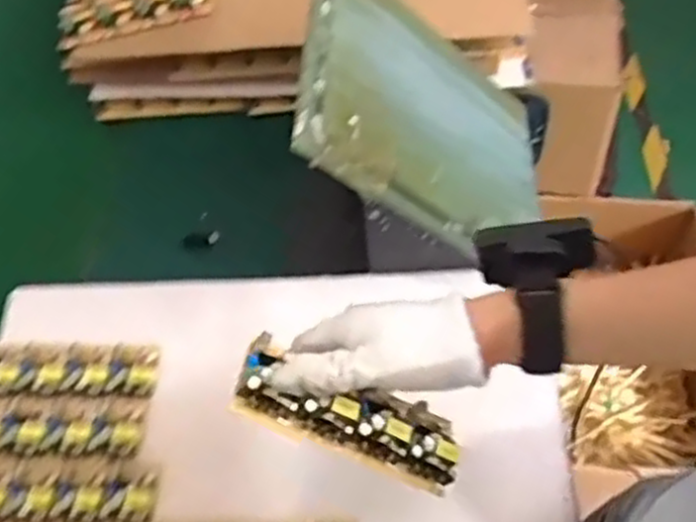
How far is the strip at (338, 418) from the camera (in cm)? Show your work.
Edge pixels: (242, 369), (458, 463)
True size ≈ 13.2 cm
Apparent size = sqrt((458 - 242)^2 + (463 - 369)^2) = 236 px
Focal length ≈ 760 px
Depth = focal length * true size / apparent size = 760 * 13.2 / 236 = 42.5 cm
